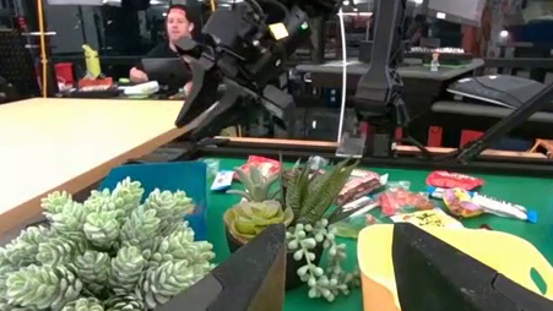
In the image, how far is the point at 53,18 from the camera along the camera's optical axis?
3345mm

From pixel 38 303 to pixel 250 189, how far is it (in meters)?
0.230

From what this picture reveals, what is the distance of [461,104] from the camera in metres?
1.014

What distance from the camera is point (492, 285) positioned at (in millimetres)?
66

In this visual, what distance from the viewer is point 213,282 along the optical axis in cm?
7.0

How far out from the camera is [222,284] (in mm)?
69

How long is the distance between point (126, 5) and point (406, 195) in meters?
3.539

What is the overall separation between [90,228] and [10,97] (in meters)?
2.389

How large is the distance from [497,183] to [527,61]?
3.156 m

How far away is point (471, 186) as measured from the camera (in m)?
0.623

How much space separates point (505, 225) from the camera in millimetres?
504

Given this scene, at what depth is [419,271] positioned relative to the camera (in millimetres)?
82

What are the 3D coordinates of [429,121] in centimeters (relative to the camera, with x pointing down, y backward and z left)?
(-9.0, -105.7, -41.2)

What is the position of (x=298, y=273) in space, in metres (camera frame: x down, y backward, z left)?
(0.105, -0.348, -0.020)

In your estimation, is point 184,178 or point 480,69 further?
point 480,69

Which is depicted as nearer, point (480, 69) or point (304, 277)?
point (304, 277)

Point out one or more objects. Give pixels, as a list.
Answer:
- person [178,34]

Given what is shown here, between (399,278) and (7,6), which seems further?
(7,6)
